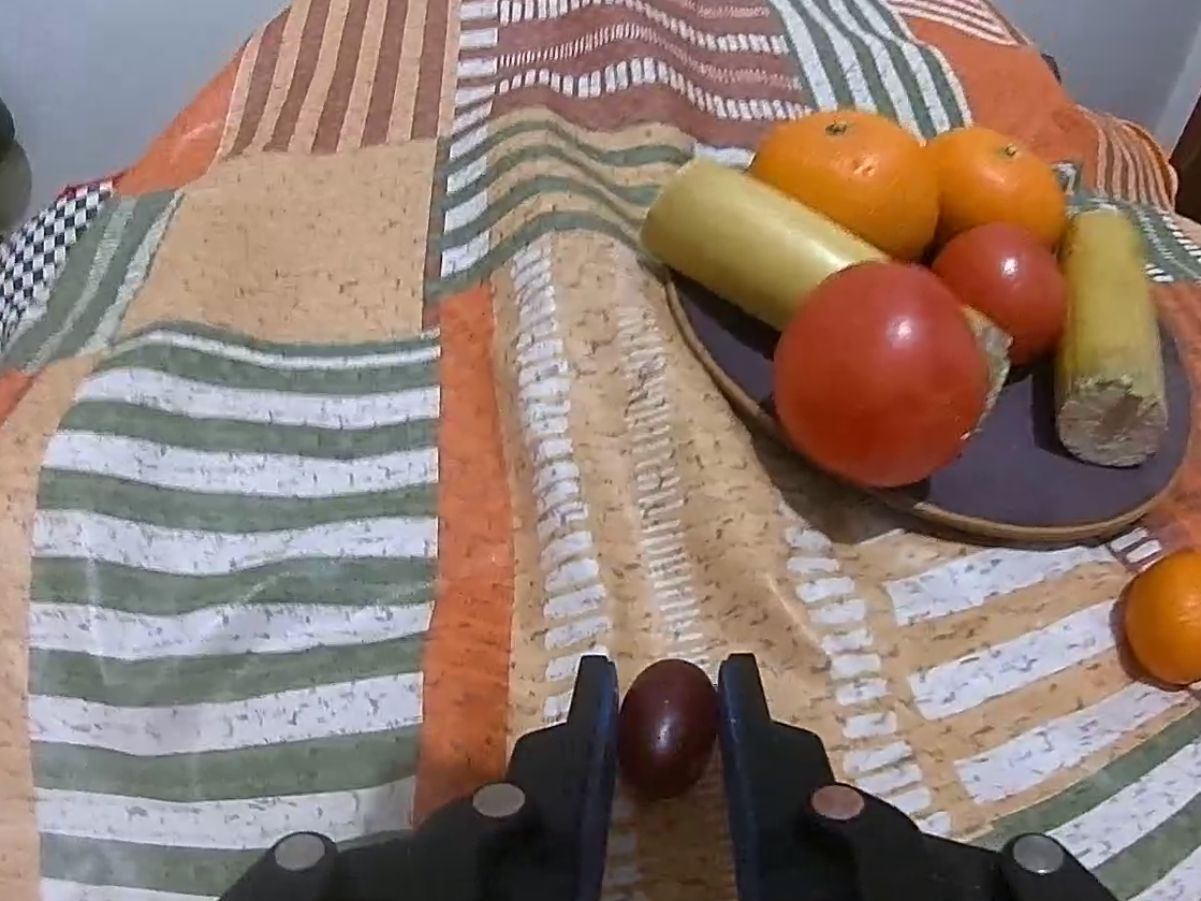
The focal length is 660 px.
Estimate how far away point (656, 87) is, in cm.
25.7
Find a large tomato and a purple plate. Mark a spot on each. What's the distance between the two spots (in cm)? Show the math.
Large tomato: pixel (876, 365), depth ≈ 12.3 cm
Purple plate: pixel (1013, 487), depth ≈ 16.8 cm
Difference across the image ≈ 6.0 cm
Depth difference = 16.8 - 12.3 = 4.5 cm
Total distance = √(difference across the image² + depth difference²) = √(6.0² + 4.5²) = 7.5 cm
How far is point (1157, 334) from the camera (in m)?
0.169
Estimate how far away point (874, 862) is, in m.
0.065
